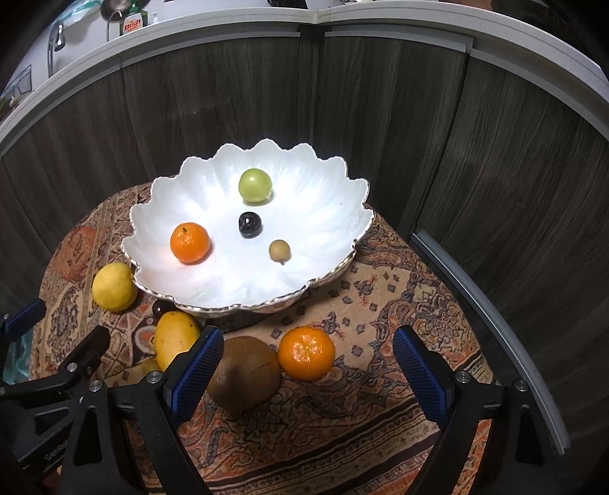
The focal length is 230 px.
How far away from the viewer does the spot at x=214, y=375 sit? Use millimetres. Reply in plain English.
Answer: In this image, the depth of the spot at x=214, y=375 is roughly 142 mm.
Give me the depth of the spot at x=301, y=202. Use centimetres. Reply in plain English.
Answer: The spot at x=301, y=202 sits 32.3 cm from the camera.
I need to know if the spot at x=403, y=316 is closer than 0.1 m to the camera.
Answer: No.
